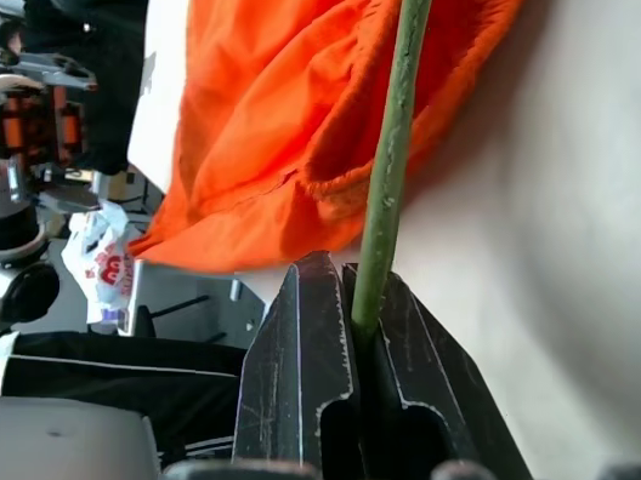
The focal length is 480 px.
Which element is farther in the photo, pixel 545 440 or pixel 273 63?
pixel 273 63

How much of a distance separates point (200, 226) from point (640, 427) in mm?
234

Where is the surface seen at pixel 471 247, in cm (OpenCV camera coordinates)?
(4.3, 0.2, 13.9)

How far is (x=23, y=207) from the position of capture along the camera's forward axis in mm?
367

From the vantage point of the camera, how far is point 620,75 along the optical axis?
0.363ft

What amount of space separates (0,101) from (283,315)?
0.993 ft

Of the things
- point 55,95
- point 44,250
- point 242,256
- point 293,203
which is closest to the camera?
point 293,203

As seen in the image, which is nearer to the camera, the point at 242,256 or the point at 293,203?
the point at 293,203

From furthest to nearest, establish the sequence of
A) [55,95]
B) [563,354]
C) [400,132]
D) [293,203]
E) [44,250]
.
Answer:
[44,250]
[55,95]
[293,203]
[563,354]
[400,132]

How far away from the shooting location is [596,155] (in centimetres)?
11.2

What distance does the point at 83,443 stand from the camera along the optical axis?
286 millimetres

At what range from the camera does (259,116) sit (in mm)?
227

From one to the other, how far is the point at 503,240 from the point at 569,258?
0.020 metres

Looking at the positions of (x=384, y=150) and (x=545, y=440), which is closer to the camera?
(x=384, y=150)

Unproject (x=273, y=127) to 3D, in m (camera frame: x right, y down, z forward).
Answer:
(-0.021, -0.050, 0.213)

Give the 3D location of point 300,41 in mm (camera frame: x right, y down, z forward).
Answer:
(-8, -83, 198)

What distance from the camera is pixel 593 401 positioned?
4.20 inches

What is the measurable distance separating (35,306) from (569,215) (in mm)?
442

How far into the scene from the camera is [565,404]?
4.40 inches

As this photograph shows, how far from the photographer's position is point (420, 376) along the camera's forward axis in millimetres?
61

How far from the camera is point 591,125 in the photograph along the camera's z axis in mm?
114

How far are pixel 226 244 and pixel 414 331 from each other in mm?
184

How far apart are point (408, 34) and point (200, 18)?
0.346 m
